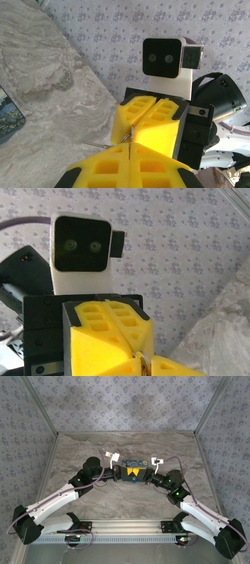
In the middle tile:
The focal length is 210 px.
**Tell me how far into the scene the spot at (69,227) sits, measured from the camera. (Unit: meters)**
Roughly 0.154 m

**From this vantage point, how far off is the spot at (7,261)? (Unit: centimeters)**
Roughly 21.6 cm

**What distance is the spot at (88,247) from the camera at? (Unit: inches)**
Roughly 6.5 in

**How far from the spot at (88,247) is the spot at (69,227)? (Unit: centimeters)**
Roughly 2.0 cm

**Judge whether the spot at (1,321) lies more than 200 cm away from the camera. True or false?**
False

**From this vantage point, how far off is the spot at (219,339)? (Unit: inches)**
Roughly 21.2 in

